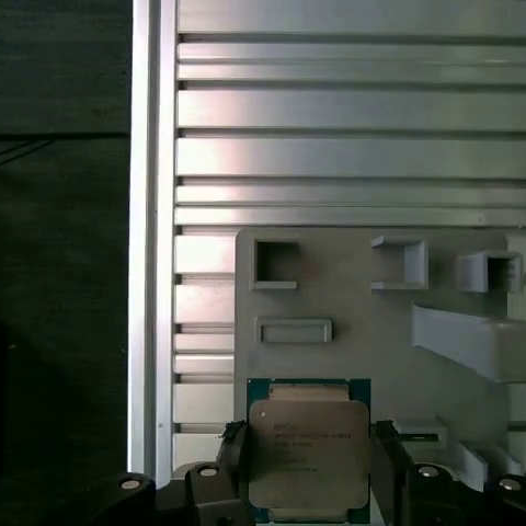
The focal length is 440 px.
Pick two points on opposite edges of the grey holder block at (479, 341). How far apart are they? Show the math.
Real size ≈ 2.7 cm
Edge pixels: (475, 369), (483, 318)
Size in pixels = √((483 - 475)² + (369 - 318)²) = 52 px
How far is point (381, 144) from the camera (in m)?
0.36
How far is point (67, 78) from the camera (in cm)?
121.9
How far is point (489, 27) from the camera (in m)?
0.36
